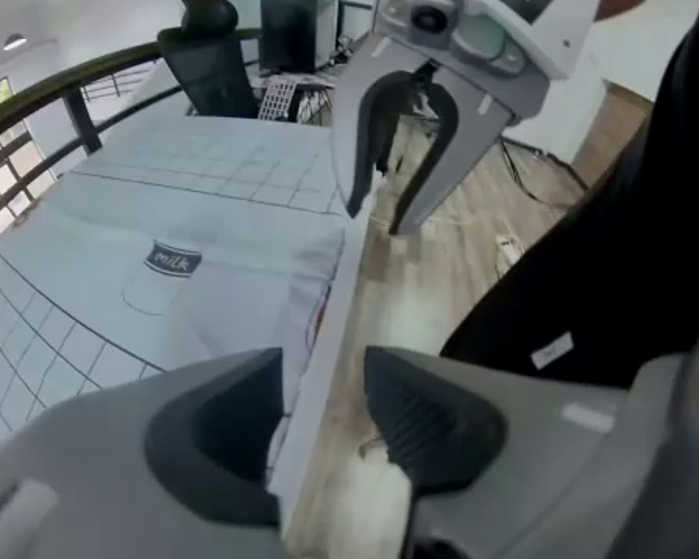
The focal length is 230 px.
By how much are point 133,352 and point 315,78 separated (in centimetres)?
136.7

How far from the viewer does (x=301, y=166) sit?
42.2 cm

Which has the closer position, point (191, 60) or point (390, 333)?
point (191, 60)

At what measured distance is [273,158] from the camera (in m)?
0.429

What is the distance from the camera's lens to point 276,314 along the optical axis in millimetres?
259

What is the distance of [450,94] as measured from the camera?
9.9cm

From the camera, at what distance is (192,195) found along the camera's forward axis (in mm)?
340

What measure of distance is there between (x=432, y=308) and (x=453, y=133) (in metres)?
1.201

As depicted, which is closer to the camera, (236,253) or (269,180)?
(236,253)

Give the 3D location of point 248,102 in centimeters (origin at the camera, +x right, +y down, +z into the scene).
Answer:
(-47.7, -84.8, 86.3)

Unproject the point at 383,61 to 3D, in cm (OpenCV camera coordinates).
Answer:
(2.3, -11.9, 9.7)

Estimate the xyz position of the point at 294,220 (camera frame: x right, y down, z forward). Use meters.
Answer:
(-0.083, -0.087, 0.338)

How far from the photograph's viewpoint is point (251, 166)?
405 millimetres

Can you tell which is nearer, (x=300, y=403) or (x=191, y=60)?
(x=300, y=403)

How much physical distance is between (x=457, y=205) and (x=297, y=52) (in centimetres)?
155.5

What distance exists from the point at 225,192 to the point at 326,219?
0.190 m

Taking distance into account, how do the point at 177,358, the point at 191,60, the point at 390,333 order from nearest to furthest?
the point at 177,358 → the point at 191,60 → the point at 390,333

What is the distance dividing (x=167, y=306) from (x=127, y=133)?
70.2 centimetres

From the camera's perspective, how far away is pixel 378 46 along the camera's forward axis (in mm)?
93

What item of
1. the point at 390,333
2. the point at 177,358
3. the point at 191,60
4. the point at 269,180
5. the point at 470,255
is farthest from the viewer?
the point at 470,255

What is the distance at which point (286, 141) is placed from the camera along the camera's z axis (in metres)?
0.478

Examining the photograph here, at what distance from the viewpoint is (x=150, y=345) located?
0.210 m

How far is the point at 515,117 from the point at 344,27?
5.974 feet
